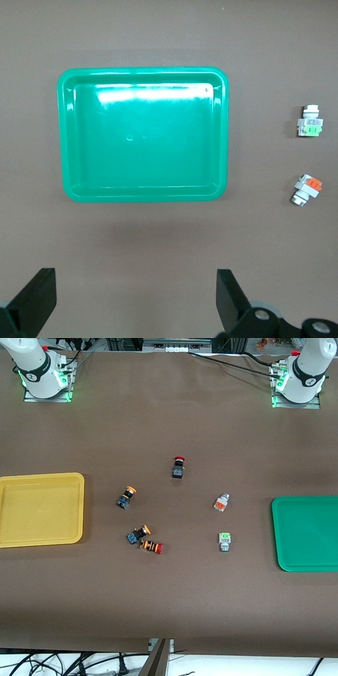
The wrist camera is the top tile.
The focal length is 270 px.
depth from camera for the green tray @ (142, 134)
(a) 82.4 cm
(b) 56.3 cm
(b) 56.3 cm
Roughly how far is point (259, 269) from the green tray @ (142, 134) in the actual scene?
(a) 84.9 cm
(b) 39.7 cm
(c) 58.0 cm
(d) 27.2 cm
(b) 39.7 cm
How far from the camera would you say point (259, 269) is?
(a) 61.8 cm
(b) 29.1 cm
(a) 61.8 cm
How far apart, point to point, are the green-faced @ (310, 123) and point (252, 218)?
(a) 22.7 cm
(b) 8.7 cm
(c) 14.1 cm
(a) 22.7 cm
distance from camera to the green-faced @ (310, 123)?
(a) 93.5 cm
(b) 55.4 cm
(b) 55.4 cm
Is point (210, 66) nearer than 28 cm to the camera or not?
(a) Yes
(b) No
(b) No
